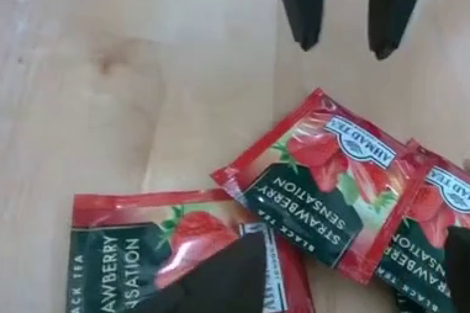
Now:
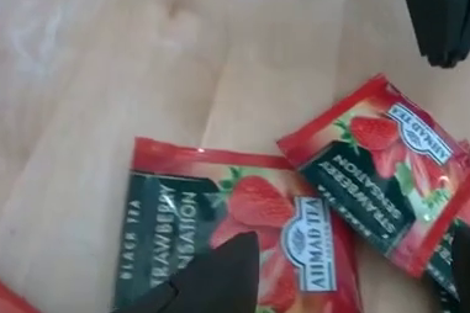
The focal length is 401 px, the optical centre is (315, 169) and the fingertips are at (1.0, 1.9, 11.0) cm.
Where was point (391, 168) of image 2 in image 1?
[332, 180]
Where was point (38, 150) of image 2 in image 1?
out of view
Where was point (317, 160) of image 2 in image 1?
[257, 186]
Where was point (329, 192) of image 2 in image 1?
[269, 215]
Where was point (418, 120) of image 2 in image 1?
[358, 128]
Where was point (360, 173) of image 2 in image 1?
[301, 190]
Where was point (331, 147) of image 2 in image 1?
[270, 170]
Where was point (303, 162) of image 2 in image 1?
[243, 189]
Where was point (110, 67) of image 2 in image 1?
[46, 132]
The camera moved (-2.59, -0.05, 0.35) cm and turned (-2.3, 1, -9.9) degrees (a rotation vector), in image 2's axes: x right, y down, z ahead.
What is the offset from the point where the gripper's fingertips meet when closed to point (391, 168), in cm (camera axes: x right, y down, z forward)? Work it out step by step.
Same point in image 1: (332, 180)
Lens distortion: small
With the camera's turn undone = (332, 180) rotated by (2.3, -1, 9.9) degrees = (324, 166)
Disparity in x = 324 - 391 = -67 px
Pixels from centre = 324 - 315 = 9 px
Depth = (focal length * move right - pixels from centre * move ahead) / disparity = (401 * (-2.59) - 9 * 0.35) / (-67) = (-1038.59 - 3.15) / (-67) = -1041.74 / (-67) = 15.5 cm
Right of the camera = (x - centre x) * depth / focal length = (391 - 315) * 15.5 / 401 = 2.9 cm
Down from the camera = (y - centre y) * depth / focal length = (168 - 169) * 15.5 / 401 = 0.0 cm
Offset = (right, down, depth) - fingertips = (2.9, 0.0, 15.5) - (1.0, 1.9, 11.0) = (1.9, -1.9, 4.5) cm
If I closed now, would that point be between the fingertips? no
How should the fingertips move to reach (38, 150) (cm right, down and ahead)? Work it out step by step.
Same point in image 1: out of view, so can't triangulate
Estimated depth ≈ 12.2 cm
Right of the camera = (x - centre x) * depth / focal length = (38 - 315) * 12.2 / 401 = -8.4 cm
Down from the camera = (y - centre y) * depth / focal length = (150 - 169) * 12.2 / 401 = -0.6 cm
Offset = (right, down, depth) - fingertips = (-8.4, -0.6, 12.2) - (1.0, 1.9, 11.0) = (-9.4, -2.5, 1.2) cm
If I closed now, would that point be between the fingertips? no
